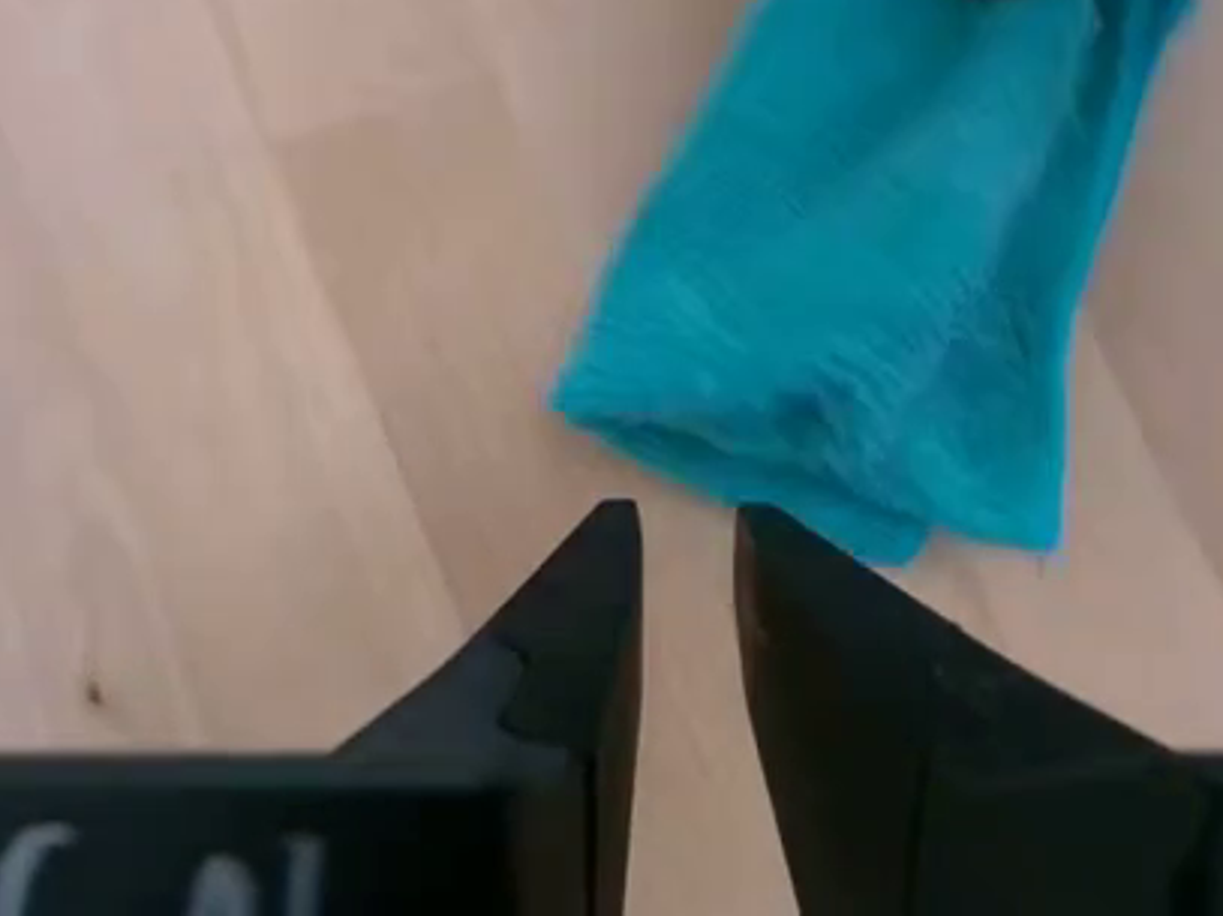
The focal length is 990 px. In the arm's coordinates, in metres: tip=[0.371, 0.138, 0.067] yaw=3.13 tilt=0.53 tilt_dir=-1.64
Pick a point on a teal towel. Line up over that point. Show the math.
Teal towel: at (815, 361)
Where the gripper would land: (657, 544)
Offset right in the image ≈ 0.027 m
Offset up in the image ≈ 0.031 m
Image right, in the arm's axes = (cos(yaw), sin(yaw)) = (cos(3.13), sin(3.13)) = (-1.000, 0.012)
Image up, in the arm's axes = (-sin(yaw), cos(yaw)) = (-0.012, -1.000)
Move = offset right · image right + offset up · image up = 0.027 · (-1.000, 0.012) + 0.031 · (-0.012, -1.000) = (-0.027, -0.031) m
Target = tip + move = (0.371, 0.138) + (-0.027, -0.031) = (0.344, 0.107) m
Distance to move = √((-0.027)² + (-0.031)²) = 0.041 m
Lined up before moving (within 0.02 m)? 0.041 ≥ 0.02, so no
